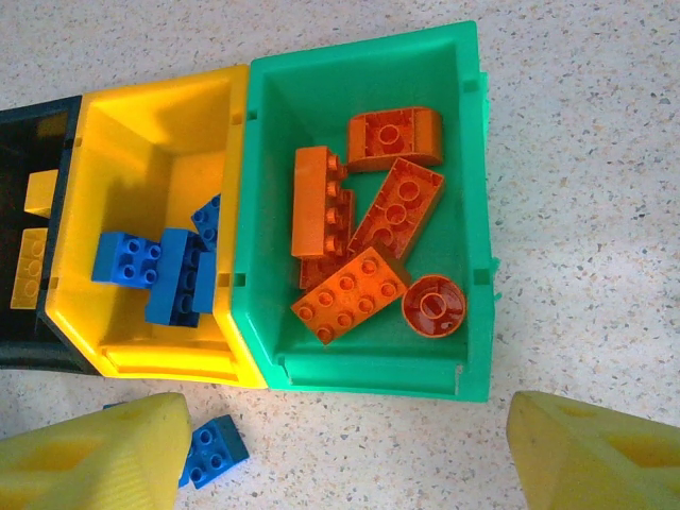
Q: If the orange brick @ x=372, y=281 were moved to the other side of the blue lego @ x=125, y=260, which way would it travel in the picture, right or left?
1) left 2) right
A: 1
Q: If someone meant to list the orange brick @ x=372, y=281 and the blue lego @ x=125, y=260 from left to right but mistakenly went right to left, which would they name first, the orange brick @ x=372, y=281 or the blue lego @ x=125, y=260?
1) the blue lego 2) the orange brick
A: 2
